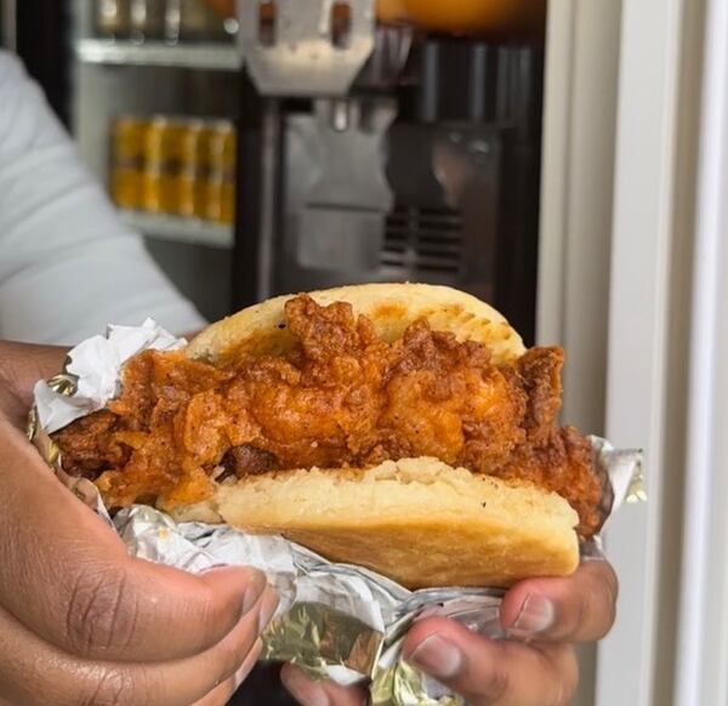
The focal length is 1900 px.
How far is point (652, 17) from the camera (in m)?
0.550
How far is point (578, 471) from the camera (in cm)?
50.2
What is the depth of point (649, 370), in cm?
55.4
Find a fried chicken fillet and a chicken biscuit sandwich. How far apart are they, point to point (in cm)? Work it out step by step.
Fried chicken fillet: at (330, 416), depth ≈ 46.9 cm
Chicken biscuit sandwich: at (359, 434), depth ≈ 47.1 cm
Offset in the image plane ≈ 0.9 cm
Depth offset = 47.1 - 46.9 = 0.2 cm
Total distance = sqrt(offset in the image plane^2 + depth offset^2) = sqrt(0.9^2 + 0.2^2) = 0.9 cm
